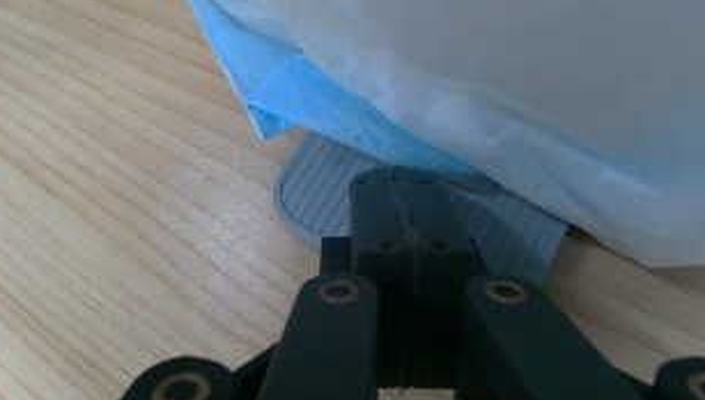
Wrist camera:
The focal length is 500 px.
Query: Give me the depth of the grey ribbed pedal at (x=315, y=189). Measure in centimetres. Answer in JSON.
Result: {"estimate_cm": 12.6}
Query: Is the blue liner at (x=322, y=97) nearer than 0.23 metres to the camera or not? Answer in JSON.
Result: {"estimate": true}
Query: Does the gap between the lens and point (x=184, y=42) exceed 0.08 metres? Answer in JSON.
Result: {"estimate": true}
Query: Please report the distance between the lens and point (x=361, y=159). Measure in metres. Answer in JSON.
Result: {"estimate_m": 0.130}
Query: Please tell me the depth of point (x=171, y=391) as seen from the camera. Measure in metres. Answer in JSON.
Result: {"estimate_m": 0.057}
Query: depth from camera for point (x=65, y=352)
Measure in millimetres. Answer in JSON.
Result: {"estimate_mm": 120}
